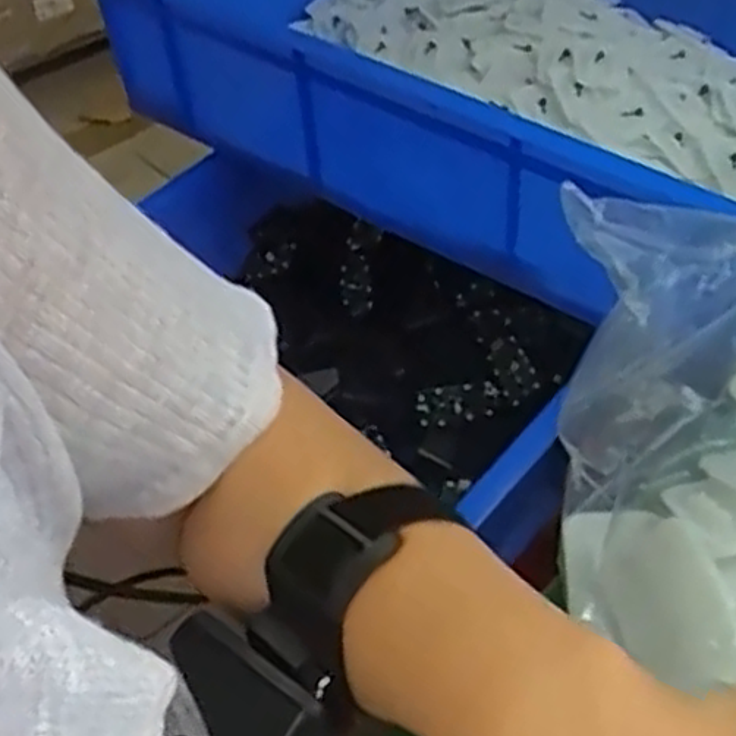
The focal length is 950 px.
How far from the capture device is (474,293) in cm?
74.4

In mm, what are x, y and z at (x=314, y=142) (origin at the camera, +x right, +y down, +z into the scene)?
(-38, -162, 689)

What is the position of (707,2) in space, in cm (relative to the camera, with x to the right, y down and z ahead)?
(25.2, -27.2, 69.0)

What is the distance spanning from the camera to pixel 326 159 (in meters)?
0.69

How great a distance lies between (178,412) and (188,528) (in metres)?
0.06

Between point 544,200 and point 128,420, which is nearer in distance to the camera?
point 128,420

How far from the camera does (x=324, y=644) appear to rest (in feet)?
0.95

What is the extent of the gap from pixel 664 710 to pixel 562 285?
40.8cm

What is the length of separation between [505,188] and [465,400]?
17.5cm

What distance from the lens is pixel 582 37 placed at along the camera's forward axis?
736 millimetres

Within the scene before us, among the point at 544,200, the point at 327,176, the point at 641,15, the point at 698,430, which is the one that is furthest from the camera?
the point at 641,15

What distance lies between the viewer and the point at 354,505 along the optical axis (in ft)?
0.97

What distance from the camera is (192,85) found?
28.58 inches

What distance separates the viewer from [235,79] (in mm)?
693

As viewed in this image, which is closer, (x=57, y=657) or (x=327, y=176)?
(x=57, y=657)

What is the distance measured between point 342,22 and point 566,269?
1.243ft

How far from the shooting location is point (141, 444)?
28.8cm

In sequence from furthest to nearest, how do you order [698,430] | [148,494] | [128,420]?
[698,430]
[148,494]
[128,420]

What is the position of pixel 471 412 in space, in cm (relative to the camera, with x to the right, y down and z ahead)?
(7.7, 3.3, 70.3)

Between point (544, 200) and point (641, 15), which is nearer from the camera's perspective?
point (544, 200)

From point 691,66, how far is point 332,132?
11.57 inches

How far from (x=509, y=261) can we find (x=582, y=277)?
6.0cm

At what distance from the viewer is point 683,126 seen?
2.195 ft
